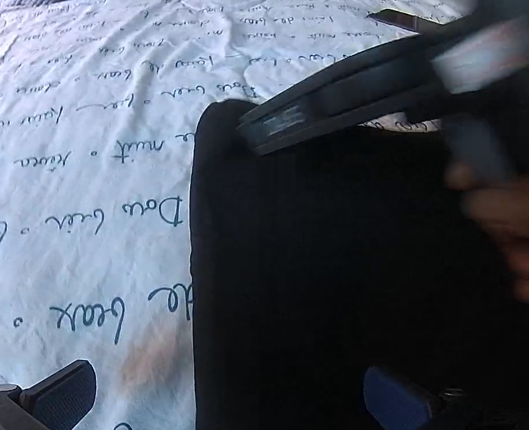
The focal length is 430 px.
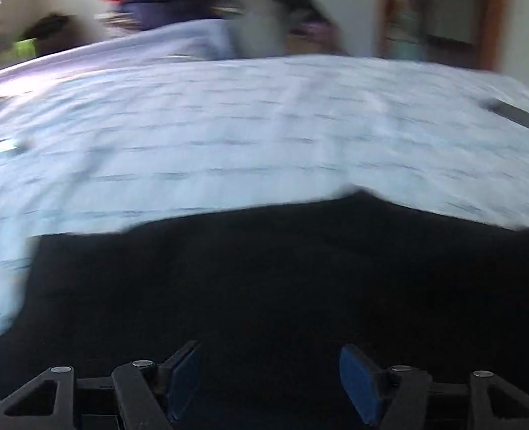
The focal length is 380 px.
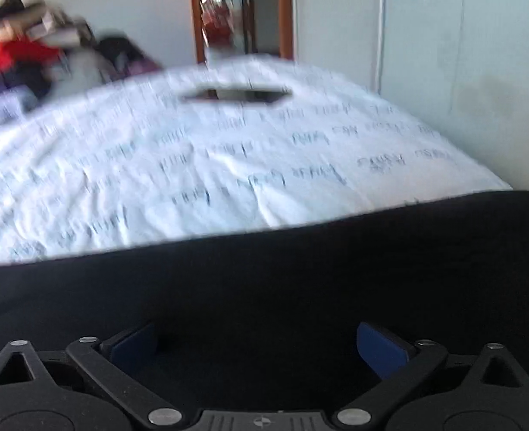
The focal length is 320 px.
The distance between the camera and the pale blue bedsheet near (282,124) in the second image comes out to 49 centimeters.
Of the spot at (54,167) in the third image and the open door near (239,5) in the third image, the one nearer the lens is the spot at (54,167) in the third image.
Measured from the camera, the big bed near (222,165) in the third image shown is 26 centimeters away.
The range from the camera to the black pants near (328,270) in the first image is 18 centimeters.
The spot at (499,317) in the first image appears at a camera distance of 16 centimeters.
